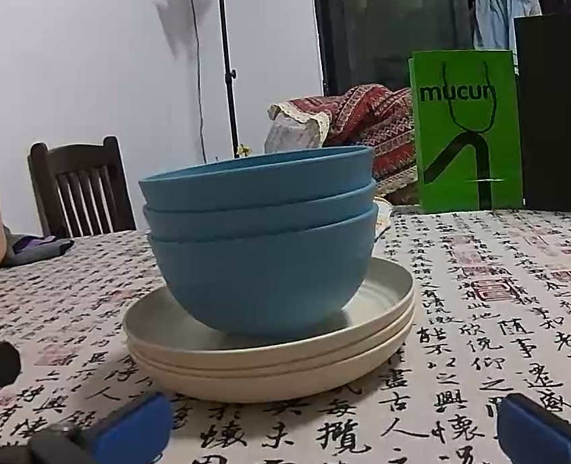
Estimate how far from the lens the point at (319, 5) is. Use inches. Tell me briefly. The camera depth at the point at (319, 5) is 84.3 inches.
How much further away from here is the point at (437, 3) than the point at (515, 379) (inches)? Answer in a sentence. The offset in depth of the point at (437, 3) relative to the point at (515, 379) is 73.0 inches.
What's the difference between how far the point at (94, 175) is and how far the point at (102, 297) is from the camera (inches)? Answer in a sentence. The offset in depth of the point at (94, 175) relative to the point at (102, 297) is 33.8 inches.
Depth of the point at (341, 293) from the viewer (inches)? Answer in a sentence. From where the picture was taken, the point at (341, 293) is about 11.5 inches away.
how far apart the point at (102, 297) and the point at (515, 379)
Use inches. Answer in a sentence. The direct distance between the point at (102, 297) and the point at (515, 379) works out to 17.5 inches.
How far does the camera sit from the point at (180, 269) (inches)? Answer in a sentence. The estimated depth of the point at (180, 269) from the camera is 11.2 inches.
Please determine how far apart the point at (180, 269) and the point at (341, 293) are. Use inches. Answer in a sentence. The direct distance between the point at (180, 269) and the point at (341, 293) works out to 3.7 inches.
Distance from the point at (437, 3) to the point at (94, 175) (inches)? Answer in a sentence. The point at (94, 175) and the point at (437, 3) are 66.9 inches apart.
